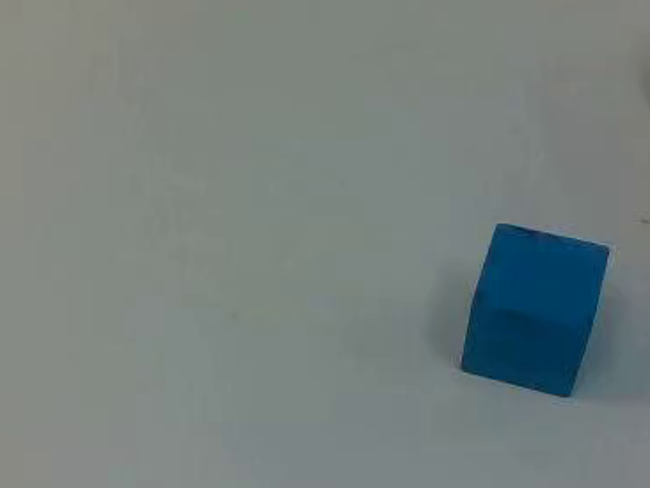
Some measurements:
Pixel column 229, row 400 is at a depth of 46.9cm.
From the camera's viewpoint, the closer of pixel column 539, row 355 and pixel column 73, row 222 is pixel column 539, row 355.
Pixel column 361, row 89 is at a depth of 62.3cm.
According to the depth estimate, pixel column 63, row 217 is 54.6cm from the camera.
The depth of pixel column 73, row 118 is 60.1cm.
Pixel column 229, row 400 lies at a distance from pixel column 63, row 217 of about 14.4cm.
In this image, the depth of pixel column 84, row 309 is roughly 50.4cm.
